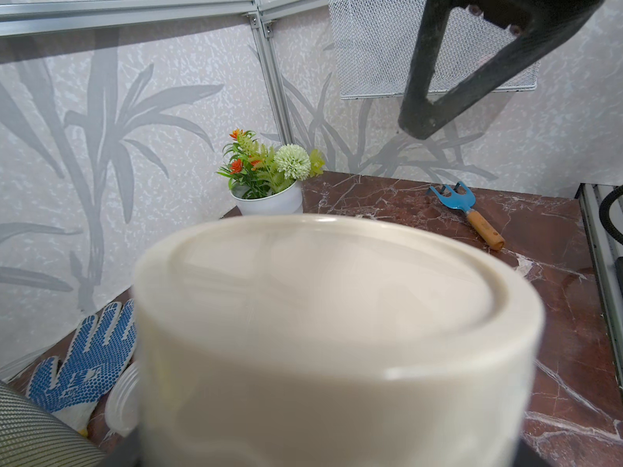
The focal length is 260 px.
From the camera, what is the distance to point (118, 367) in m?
0.388

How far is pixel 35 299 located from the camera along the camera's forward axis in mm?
459

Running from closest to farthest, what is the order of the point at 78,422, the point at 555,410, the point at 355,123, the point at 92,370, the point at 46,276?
the point at 555,410 → the point at 78,422 → the point at 92,370 → the point at 46,276 → the point at 355,123

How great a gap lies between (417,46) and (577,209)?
0.549 metres

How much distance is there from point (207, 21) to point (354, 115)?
38.1 centimetres

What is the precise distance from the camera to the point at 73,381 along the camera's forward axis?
0.389 meters

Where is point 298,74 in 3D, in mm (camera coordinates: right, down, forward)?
(-33, -403, 709)

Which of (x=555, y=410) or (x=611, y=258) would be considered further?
(x=611, y=258)

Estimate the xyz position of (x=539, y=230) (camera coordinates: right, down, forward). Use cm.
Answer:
(39.7, -0.4, 42.3)

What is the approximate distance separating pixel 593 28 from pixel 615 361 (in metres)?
0.465

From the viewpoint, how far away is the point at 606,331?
28.5cm

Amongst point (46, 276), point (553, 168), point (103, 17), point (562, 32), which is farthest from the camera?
point (553, 168)

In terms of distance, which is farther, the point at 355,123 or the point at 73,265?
the point at 355,123

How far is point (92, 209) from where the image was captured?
0.497 metres

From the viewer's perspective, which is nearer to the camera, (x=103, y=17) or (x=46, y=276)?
(x=103, y=17)

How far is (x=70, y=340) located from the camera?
0.455 meters

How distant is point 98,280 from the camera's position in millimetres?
521

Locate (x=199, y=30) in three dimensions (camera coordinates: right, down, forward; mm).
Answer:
(-236, -409, 582)

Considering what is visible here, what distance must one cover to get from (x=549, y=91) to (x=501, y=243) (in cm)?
29.4

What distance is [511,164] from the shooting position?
21.29 inches

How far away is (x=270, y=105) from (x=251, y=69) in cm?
9.9

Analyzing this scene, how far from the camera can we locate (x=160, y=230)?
59.5cm
